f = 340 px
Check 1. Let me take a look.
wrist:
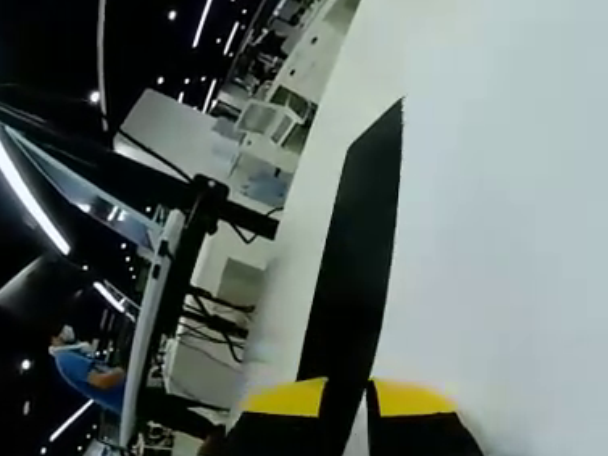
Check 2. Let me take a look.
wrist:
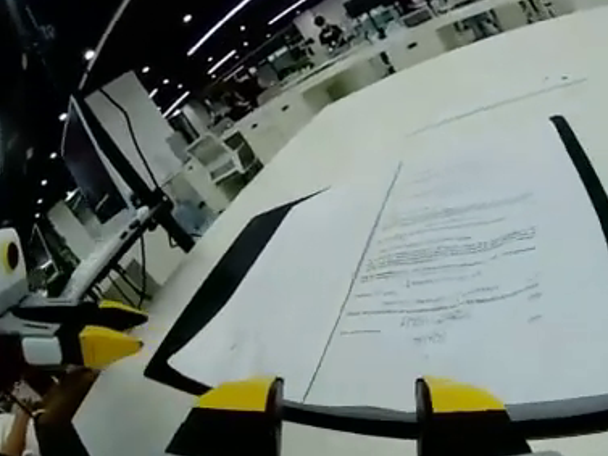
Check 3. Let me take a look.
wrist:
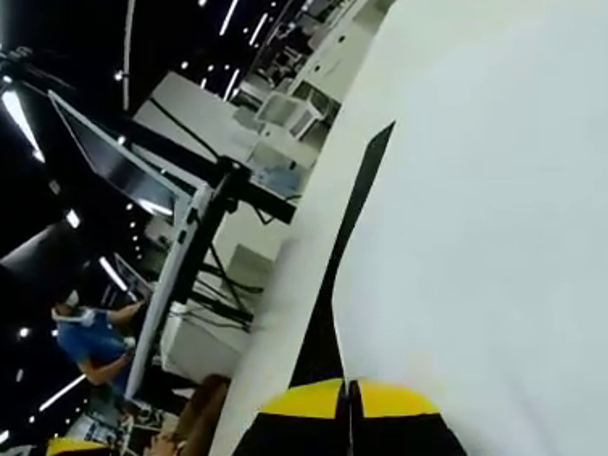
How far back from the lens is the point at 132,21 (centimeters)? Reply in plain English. In this image, the depth of the point at 132,21 is roughly 272.5 cm.
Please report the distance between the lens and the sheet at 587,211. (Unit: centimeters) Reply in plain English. Along the camera's viewing axis, the sheet at 587,211 is 9.0 cm out.
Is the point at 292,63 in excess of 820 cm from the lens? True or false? false
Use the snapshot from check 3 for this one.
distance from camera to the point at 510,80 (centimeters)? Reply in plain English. The depth of the point at 510,80 is 16.8 cm.
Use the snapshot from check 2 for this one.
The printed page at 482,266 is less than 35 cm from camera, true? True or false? true
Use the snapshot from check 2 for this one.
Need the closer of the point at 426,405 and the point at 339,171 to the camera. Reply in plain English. Comparing the point at 426,405 with the point at 339,171, the nearer to the camera is the point at 426,405.
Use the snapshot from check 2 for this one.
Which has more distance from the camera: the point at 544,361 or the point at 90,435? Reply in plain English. Depth comparison of the point at 90,435 and the point at 544,361: the farther is the point at 90,435.
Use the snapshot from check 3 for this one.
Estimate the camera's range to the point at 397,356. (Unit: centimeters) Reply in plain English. From where the picture was taken, the point at 397,356 is about 15.2 cm away.
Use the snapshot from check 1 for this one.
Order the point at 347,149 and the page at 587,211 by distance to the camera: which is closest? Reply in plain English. Measured from the camera, the closer of the point at 347,149 and the page at 587,211 is the page at 587,211.
